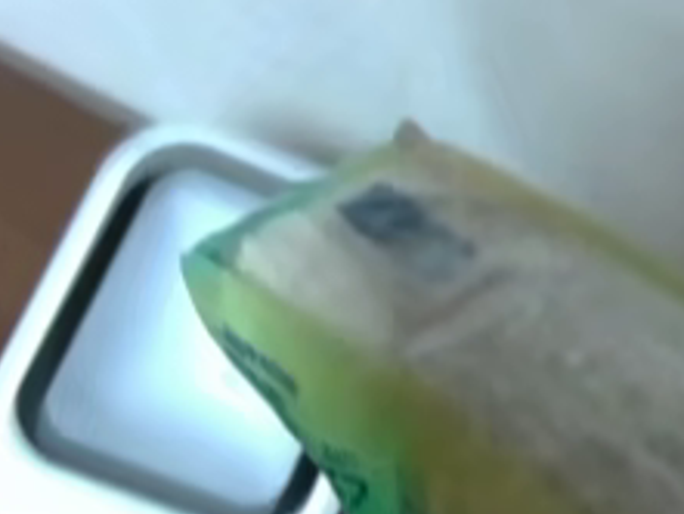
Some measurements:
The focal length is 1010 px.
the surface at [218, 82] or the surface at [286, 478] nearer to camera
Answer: surface at [286, 478]
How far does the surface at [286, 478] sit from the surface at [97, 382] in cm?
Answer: 5.0
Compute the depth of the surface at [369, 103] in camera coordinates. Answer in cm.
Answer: 31.3
